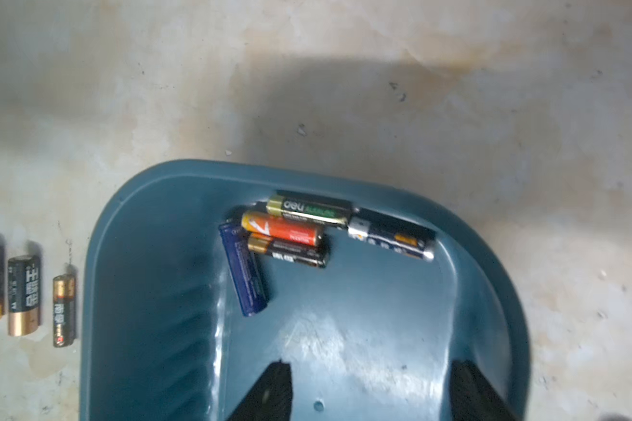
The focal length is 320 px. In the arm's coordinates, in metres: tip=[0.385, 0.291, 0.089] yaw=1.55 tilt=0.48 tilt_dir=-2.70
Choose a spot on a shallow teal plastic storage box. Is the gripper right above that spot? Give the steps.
Shallow teal plastic storage box: pixel (370, 324)
Spot straight below the gripper: (397, 299)
Gap right in the image ≈ -0.015 m
Gap up in the image ≈ -0.013 m
Image right, in the arm's axes = (cos(yaw), sin(yaw)) = (cos(1.55), sin(1.55)) = (0.021, 1.000)
Image up, in the arm's axes = (-sin(yaw), cos(yaw)) = (-1.000, 0.021)
Move = gap right × image right + gap up × image up = -0.015 × (0.021, 1.000) + (-0.013) × (-1.000, 0.021) = (0.013, -0.015) m
Goal = tip + move = (0.385, 0.291) + (0.013, -0.015) = (0.398, 0.276) m
Length of the move = √(0.013² + (-0.015)²) = 0.01985 m
Lined up (within 0.02 m)? 0.01985 < 0.02, so yes
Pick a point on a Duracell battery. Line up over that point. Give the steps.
Duracell battery: pixel (65, 283)
Spot straight below the gripper: (397, 299)
Gap right in the image ≈ -0.215 m
Gap up in the image ≈ -0.006 m, ignoring height (the point only appears above the landing spot because of the viewpoint)
Image right, in the arm's axes = (cos(yaw), sin(yaw)) = (cos(1.55), sin(1.55)) = (0.021, 1.000)
Image up, in the arm's axes = (-sin(yaw), cos(yaw)) = (-1.000, 0.021)
Move = gap right × image right + gap up × image up = -0.215 × (0.021, 1.000) + (-0.006) × (-1.000, 0.021) = (0.001, -0.215) m
Goal = tip + move = (0.385, 0.291) + (0.001, -0.215) = (0.386, 0.076) m
Length of the move = √(0.001² + (-0.215)²) = 0.215 m
Already lined up (within 0.02 m)? 0.215 ≥ 0.02, so no
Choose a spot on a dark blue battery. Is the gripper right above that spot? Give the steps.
Dark blue battery: pixel (245, 275)
Spot straight below the gripper: (397, 299)
Gap right in the image ≈ -0.079 m
Gap up in the image ≈ 0.009 m
Image right, in the arm's axes = (cos(yaw), sin(yaw)) = (cos(1.55), sin(1.55)) = (0.021, 1.000)
Image up, in the arm's axes = (-sin(yaw), cos(yaw)) = (-1.000, 0.021)
Move = gap right × image right + gap up × image up = -0.079 × (0.021, 1.000) + 0.009 × (-1.000, 0.021) = (-0.011, -0.079) m
Goal = tip + move = (0.385, 0.291) + (-0.011, -0.079) = (0.374, 0.212) m
Length of the move = √((-0.011)² + (-0.079)²) = 0.080 m
Lined up (within 0.02 m)? 0.080 ≥ 0.02, so no
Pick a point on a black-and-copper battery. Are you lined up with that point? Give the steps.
Black-and-copper battery: pixel (23, 269)
Spot straight below the gripper: (397, 299)
Gap right in the image ≈ -0.246 m
Gap up in the image ≈ 0.001 m
Image right, in the arm's axes = (cos(yaw), sin(yaw)) = (cos(1.55), sin(1.55)) = (0.021, 1.000)
Image up, in the arm's axes = (-sin(yaw), cos(yaw)) = (-1.000, 0.021)
Move = gap right × image right + gap up × image up = -0.246 × (0.021, 1.000) + 0.001 × (-1.000, 0.021) = (-0.006, -0.246) m
Goal = tip + move = (0.385, 0.291) + (-0.006, -0.246) = (0.379, 0.045) m
Length of the move = √((-0.006)² + (-0.246)²) = 0.246 m
Lined up (within 0.02 m)? 0.246 ≥ 0.02, so no
